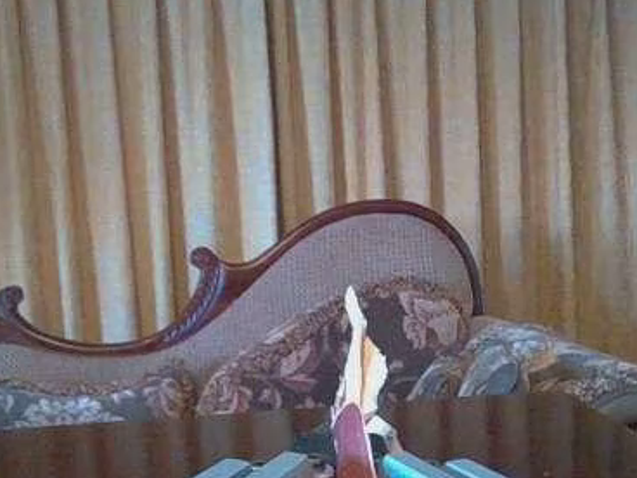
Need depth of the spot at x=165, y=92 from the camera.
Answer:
2.48 m.
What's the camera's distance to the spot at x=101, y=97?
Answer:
2.45 m.
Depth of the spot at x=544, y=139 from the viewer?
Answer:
2.64 m.
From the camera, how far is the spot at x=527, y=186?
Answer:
2.65 m.
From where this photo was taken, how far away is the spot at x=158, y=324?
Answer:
2.48 m.
